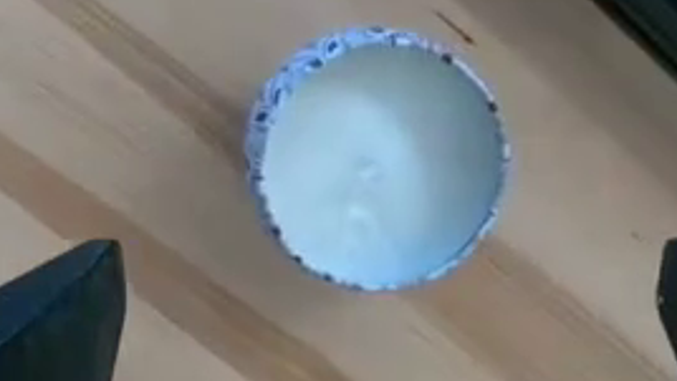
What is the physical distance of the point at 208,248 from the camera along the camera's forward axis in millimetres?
221

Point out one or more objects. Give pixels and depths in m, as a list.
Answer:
- small white-filled speckled candle cup [377,160]: 0.194 m

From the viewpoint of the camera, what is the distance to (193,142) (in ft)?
0.702

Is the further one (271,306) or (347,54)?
(271,306)

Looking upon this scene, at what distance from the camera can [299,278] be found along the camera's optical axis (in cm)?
22.6

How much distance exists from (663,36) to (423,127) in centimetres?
7.7

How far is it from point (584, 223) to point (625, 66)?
0.149 ft

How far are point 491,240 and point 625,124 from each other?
50 mm

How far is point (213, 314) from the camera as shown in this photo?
22.4 centimetres

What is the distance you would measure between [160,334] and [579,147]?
0.414ft

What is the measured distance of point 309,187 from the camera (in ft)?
0.623

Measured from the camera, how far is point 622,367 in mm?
245

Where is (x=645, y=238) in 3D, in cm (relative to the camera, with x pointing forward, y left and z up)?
(23.7, -8.8, -1.4)

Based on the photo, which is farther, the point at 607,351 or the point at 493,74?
the point at 607,351

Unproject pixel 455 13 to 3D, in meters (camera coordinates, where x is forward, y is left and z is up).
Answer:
(0.216, -0.031, 0.047)

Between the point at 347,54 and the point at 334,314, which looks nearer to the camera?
the point at 347,54

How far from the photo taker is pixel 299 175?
188mm

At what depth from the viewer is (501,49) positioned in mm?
220
